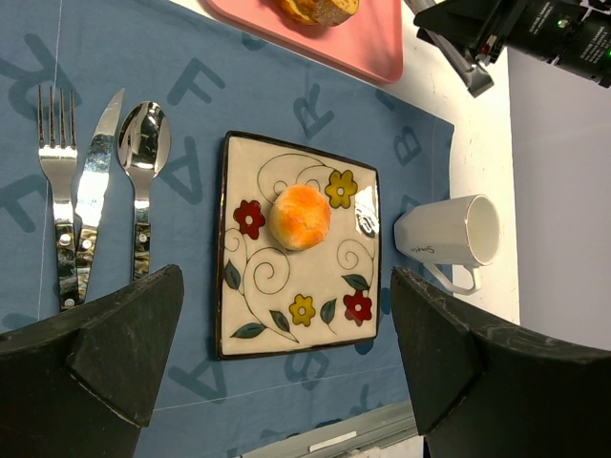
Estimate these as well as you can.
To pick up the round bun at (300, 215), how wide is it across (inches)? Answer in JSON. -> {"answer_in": 2.4}
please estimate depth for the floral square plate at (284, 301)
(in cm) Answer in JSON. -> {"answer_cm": 38.5}
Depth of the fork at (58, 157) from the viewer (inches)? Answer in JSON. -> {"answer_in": 11.0}
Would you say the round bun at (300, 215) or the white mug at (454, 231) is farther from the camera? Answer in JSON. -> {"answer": "white mug"}
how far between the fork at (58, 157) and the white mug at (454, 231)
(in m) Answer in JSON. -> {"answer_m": 0.392}
